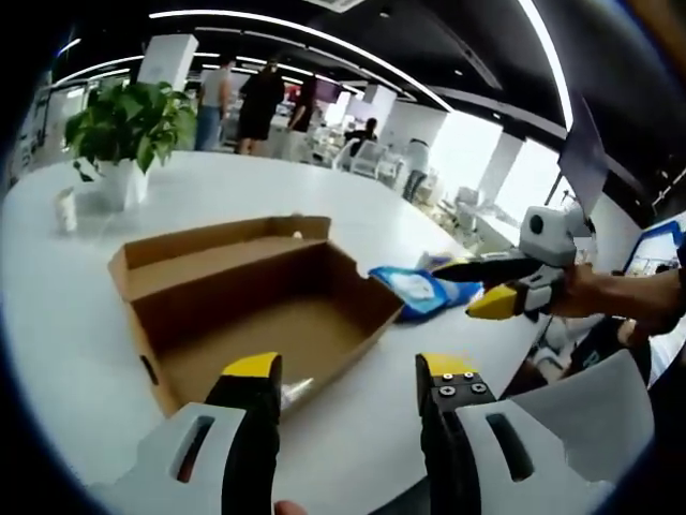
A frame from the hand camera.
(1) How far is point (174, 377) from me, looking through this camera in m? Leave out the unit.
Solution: 0.164
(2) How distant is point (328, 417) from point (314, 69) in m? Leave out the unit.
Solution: 7.131
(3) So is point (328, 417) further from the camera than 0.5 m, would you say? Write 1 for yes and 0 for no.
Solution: 0
